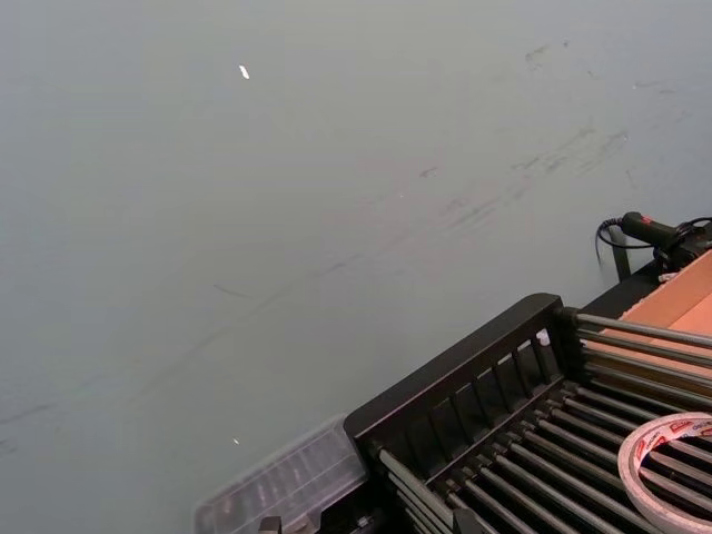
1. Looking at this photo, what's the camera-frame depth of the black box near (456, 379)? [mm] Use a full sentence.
In this image, the depth of the black box near (456, 379) is roughly 399 mm.
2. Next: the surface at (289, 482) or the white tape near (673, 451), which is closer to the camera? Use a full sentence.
Of the two, the surface at (289, 482) and the white tape near (673, 451), the one nearest the camera is the white tape near (673, 451).
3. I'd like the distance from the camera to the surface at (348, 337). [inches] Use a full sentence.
From the viewpoint of this photo, the surface at (348, 337) is 19.6 in away.
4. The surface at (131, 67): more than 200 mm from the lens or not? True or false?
True.
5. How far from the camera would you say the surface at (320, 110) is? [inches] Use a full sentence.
The z-distance from the camera to the surface at (320, 110) is 16.7 in.
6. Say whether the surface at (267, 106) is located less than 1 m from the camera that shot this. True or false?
True.
